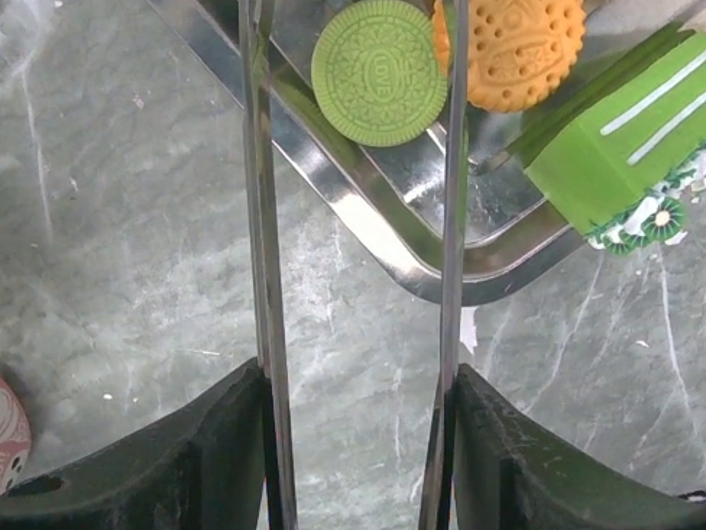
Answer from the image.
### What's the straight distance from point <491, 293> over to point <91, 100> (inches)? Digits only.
6

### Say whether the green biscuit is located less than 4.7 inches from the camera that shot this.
no

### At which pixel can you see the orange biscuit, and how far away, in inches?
<527, 23>, 7 inches

